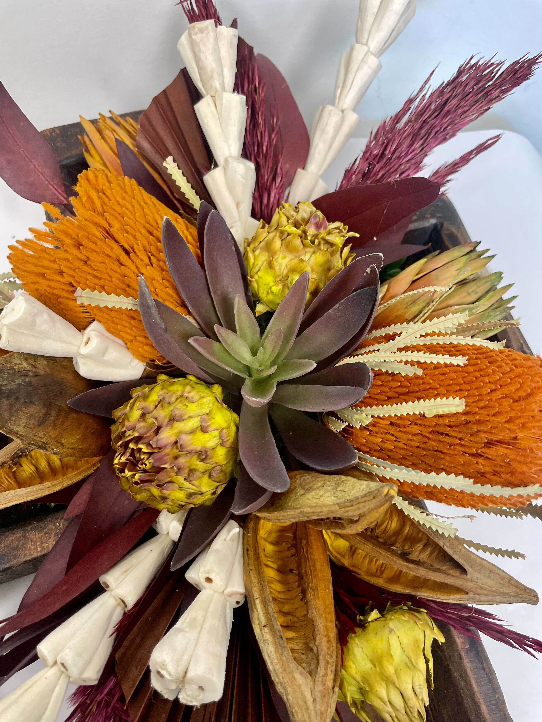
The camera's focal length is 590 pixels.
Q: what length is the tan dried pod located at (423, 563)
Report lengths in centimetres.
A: About 10.6 centimetres
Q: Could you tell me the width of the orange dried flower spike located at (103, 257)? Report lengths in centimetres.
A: About 7.7 centimetres
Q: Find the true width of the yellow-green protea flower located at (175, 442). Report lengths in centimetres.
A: About 6.1 centimetres
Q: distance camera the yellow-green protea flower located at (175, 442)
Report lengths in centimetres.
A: About 26.0 centimetres
